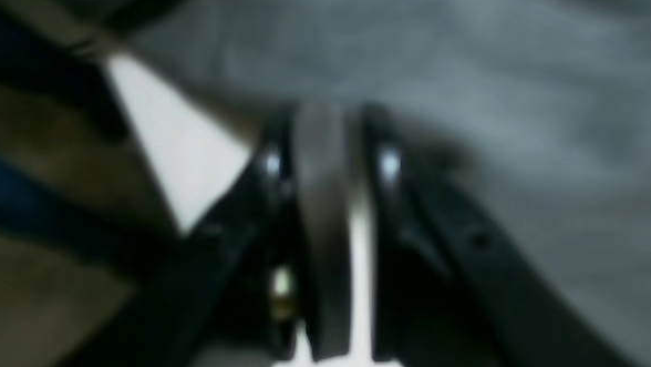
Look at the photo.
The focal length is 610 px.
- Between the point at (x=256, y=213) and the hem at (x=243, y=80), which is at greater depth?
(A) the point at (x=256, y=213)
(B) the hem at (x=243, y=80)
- B
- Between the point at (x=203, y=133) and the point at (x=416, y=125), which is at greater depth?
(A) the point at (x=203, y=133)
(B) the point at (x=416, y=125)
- A
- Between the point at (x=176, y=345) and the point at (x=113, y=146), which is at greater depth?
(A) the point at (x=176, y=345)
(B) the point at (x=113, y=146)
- B
